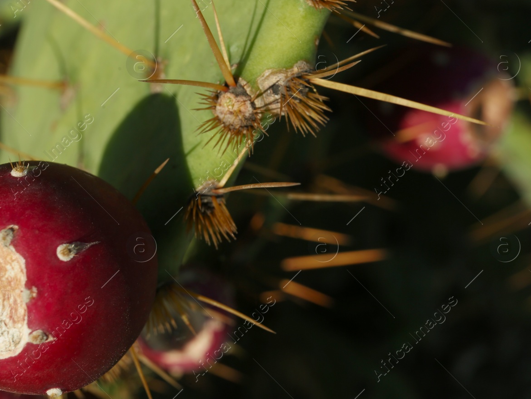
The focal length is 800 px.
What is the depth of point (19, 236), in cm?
14.5
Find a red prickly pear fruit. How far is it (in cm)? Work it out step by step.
Location: (446, 93)
Edges: (388, 156), (497, 67)
Size in pixels = sqrt((497 - 388)**2 + (156 - 67)**2) = 141 px
Actual size ~ 3.9 cm
Distance = focal length * actual size / size in pixels = 800 * 3.9 / 141 = 22.1 cm
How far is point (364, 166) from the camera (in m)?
0.293
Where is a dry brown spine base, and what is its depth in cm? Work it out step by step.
Location: (232, 117)
Edges: (228, 86), (236, 148)
Size in pixels = sqrt((236 - 228)**2 + (148 - 86)**2) = 63 px
Actual size ~ 1.3 cm
Distance = focal length * actual size / size in pixels = 800 * 1.3 / 63 = 16.5 cm
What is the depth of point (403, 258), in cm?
30.0
